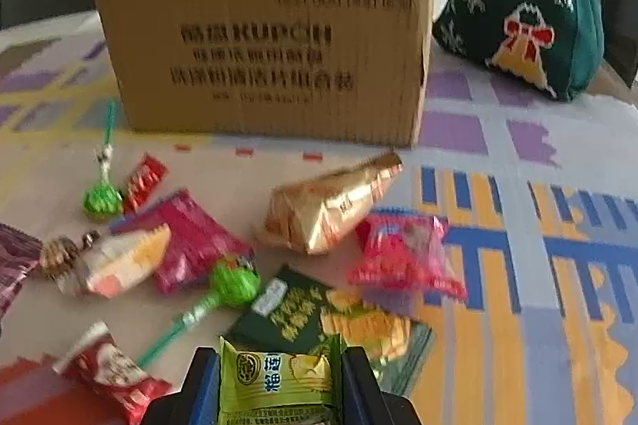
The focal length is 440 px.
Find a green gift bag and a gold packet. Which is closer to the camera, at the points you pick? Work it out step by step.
Green gift bag: at (521, 11), depth ~ 32.6 cm
Gold packet: at (310, 215), depth ~ 21.1 cm
Compare the depths: 21.1 < 32.6
Answer: gold packet
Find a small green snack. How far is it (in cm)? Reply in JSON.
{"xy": [266, 389], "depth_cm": 10.3}
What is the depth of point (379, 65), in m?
0.27
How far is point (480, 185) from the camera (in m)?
0.28
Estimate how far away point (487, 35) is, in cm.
36.7
